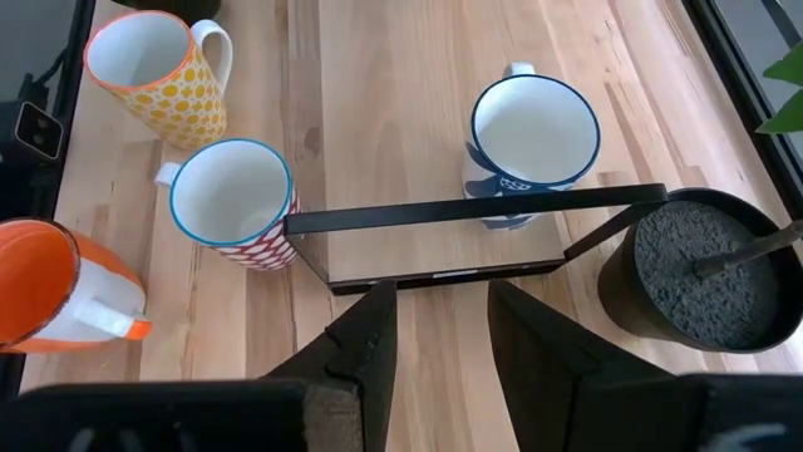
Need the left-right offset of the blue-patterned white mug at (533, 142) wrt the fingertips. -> 77 mm to the right
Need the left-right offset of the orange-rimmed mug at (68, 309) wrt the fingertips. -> 230 mm to the left
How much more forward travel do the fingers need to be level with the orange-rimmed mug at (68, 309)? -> 130 mm
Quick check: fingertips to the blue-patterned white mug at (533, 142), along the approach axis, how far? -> 188 mm
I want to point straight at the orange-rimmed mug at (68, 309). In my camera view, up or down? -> down
